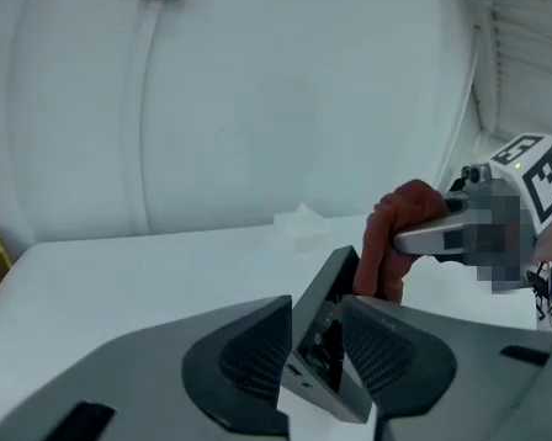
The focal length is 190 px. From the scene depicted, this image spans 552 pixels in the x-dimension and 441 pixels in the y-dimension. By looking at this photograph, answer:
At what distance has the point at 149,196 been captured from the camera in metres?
0.38

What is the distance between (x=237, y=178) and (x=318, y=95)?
1.010 ft

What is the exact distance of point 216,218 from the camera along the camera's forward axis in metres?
0.48

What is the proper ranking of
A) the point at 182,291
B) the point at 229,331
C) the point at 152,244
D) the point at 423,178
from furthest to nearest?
the point at 423,178
the point at 152,244
the point at 182,291
the point at 229,331

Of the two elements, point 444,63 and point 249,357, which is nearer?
point 249,357

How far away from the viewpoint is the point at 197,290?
27.9cm

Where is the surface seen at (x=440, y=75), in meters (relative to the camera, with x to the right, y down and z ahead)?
(0.897, -0.836, 0.611)

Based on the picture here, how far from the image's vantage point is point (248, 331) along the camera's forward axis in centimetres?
6.7

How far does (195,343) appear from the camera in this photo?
0.182ft

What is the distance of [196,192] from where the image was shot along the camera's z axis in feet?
1.39

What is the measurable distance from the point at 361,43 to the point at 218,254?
0.68 m

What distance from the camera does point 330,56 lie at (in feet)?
1.22

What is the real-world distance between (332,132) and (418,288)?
0.48 metres

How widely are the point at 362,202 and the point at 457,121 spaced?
4.397 ft

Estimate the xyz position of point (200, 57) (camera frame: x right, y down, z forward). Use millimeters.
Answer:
(-161, -306, 281)

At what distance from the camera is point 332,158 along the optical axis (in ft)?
1.84

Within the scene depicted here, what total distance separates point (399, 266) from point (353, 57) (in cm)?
58.1

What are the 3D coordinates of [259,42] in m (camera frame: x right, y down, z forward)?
(-0.054, -0.373, 0.301)

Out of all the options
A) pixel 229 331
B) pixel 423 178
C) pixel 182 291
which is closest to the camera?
pixel 229 331

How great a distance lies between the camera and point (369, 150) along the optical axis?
0.63 m

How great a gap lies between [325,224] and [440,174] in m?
1.57

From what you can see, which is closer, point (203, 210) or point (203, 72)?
point (203, 72)

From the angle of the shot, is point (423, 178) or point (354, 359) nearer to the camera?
point (354, 359)
